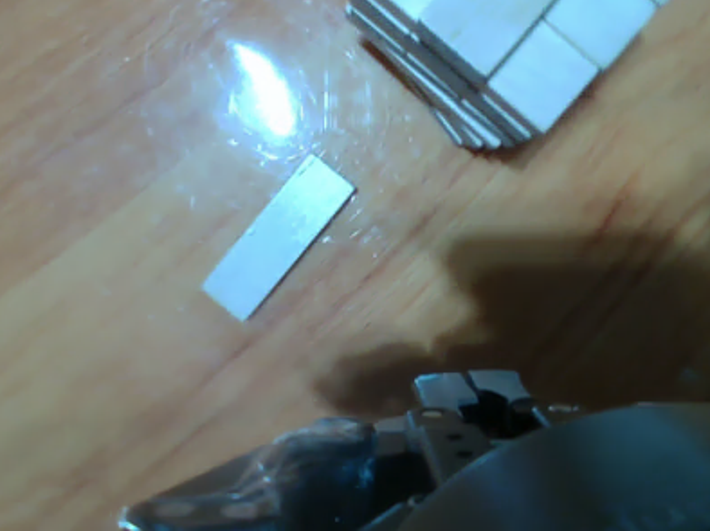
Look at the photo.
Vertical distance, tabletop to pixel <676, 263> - 0 millimetres
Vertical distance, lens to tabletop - 358 millimetres
